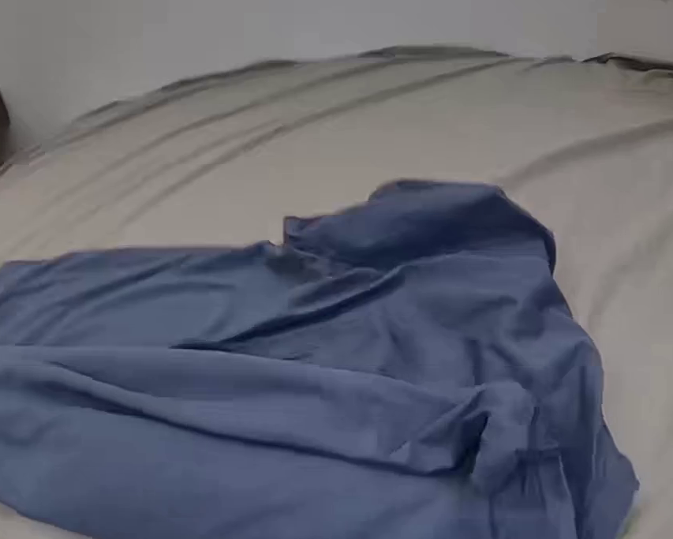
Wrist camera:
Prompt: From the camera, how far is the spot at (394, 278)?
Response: Roughly 30.1 cm.

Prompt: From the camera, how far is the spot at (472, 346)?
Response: Roughly 23.9 cm.

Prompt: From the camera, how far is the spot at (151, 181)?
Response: Roughly 59.2 cm.

